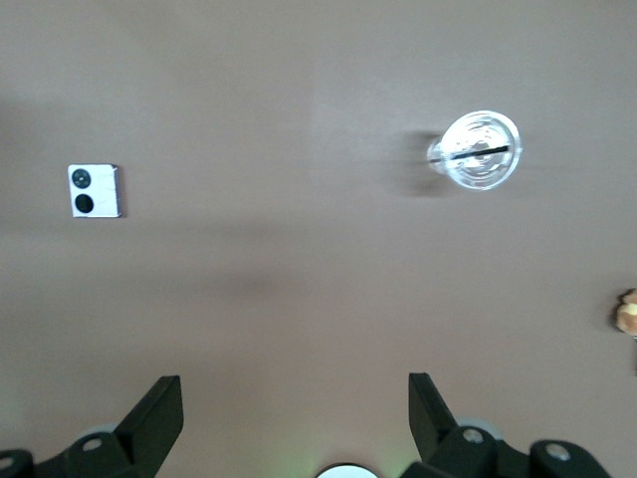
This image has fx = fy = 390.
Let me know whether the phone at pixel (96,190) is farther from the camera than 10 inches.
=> yes
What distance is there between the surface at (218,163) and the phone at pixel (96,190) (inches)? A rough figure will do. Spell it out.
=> eight inches
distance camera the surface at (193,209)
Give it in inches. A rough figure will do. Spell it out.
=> twenty-five inches
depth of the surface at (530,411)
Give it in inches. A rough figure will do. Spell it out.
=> twenty-seven inches
